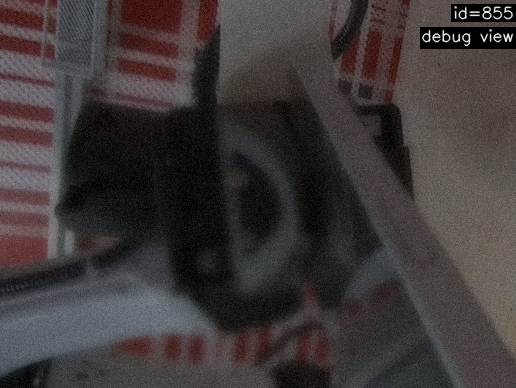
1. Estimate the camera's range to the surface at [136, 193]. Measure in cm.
The surface at [136, 193] sits 29 cm from the camera.
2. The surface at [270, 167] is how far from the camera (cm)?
The picture puts the surface at [270, 167] at a depth of 16 cm.
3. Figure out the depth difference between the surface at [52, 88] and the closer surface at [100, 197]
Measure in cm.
The range offset of the surface at [52, 88] beyond the surface at [100, 197] is 52 cm.
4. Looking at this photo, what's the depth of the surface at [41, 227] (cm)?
The surface at [41, 227] sits 87 cm from the camera.
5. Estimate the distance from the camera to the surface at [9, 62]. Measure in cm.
From the viewpoint of this photo, the surface at [9, 62] is 80 cm away.
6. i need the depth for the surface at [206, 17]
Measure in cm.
The surface at [206, 17] is at a depth of 79 cm.
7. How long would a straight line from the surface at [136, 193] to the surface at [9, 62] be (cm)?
The surface at [9, 62] lies at a distance from the surface at [136, 193] of about 59 cm.
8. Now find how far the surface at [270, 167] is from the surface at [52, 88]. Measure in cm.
The 3D distance between the surface at [52, 88] and the surface at [270, 167] comes to 71 cm.
